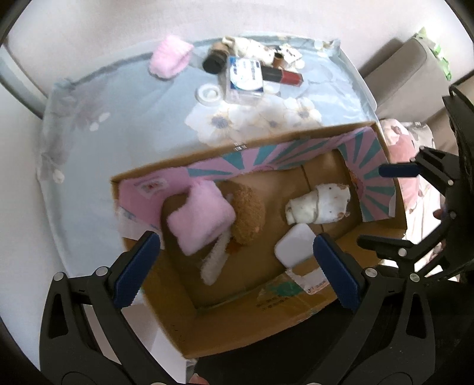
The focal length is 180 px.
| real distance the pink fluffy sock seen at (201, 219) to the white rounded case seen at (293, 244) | 13.3 cm. |
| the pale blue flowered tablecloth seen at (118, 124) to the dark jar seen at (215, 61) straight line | 18.0 cm. |
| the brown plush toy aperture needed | 3.9 cm. |
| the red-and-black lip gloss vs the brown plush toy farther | The red-and-black lip gloss. |
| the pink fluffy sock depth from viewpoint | 19.6 cm. |
